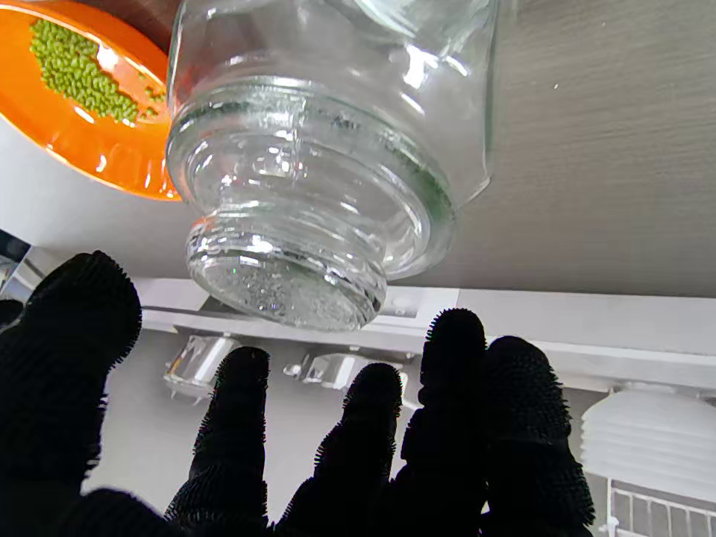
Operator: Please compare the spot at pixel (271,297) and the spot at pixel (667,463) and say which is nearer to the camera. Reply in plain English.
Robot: The nearer to the camera, of the spot at pixel (271,297) and the spot at pixel (667,463), is the spot at pixel (271,297).
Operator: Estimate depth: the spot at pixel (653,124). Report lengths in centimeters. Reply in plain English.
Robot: The spot at pixel (653,124) appears at a camera distance of 25.0 centimeters.
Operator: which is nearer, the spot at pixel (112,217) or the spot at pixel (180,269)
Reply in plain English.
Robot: Looking at the spot at pixel (112,217) and the spot at pixel (180,269), the camera sits closer to the spot at pixel (112,217).
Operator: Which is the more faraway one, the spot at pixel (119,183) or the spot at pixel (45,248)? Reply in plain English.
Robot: Ranking the spot at pixel (119,183) and the spot at pixel (45,248) by depth, the farther comes out as the spot at pixel (45,248).
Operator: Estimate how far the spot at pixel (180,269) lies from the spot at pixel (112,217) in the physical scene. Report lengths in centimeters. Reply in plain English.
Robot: As the crow flies, the spot at pixel (112,217) to the spot at pixel (180,269) is 15.7 centimeters.
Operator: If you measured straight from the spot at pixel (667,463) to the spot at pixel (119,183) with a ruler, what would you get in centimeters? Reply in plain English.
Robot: A straight line from the spot at pixel (667,463) to the spot at pixel (119,183) would be 48.5 centimeters long.
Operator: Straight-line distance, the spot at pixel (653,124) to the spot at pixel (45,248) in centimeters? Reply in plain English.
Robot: The Euclidean distance from the spot at pixel (653,124) to the spot at pixel (45,248) measures 94.1 centimeters.
